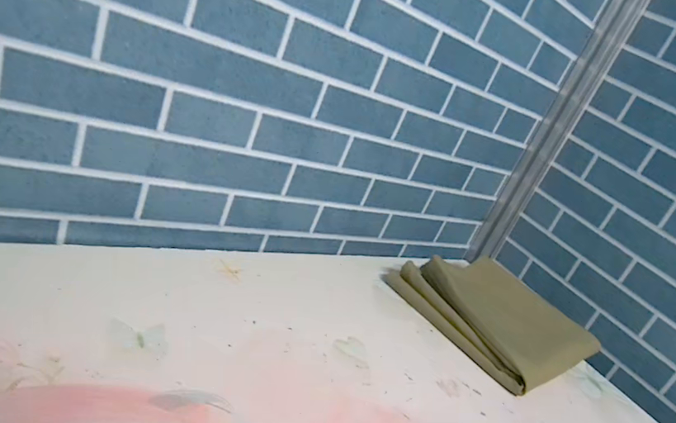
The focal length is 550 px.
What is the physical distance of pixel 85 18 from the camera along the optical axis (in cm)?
42.5

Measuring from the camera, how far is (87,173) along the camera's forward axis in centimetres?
48.1

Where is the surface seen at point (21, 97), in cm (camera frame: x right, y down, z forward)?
(-23.3, -7.4, 42.4)

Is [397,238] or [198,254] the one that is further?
[397,238]

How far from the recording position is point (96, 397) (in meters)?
0.32

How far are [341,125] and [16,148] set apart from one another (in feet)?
1.05

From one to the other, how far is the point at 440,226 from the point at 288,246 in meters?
0.28

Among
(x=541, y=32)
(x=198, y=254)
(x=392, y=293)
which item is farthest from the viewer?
(x=541, y=32)

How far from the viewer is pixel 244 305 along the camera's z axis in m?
0.47

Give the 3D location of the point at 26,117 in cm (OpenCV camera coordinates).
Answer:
(-23.5, -6.2, 43.2)

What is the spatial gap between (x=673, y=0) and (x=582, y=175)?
0.740 ft

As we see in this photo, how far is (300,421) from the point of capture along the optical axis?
378mm

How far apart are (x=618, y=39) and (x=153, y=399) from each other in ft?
2.51

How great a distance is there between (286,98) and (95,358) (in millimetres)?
310

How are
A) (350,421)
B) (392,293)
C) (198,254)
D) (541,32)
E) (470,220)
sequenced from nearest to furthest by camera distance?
(350,421) < (198,254) < (392,293) < (541,32) < (470,220)

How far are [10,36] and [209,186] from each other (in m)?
0.21

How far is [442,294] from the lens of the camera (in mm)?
634

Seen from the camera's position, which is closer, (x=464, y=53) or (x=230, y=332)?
(x=230, y=332)

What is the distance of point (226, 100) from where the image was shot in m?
0.53

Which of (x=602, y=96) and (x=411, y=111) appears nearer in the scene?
(x=411, y=111)

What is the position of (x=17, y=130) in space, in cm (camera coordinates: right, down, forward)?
(-24.2, -5.3, 43.2)

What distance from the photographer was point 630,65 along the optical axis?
2.643 feet

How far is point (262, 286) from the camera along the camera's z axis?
513 millimetres
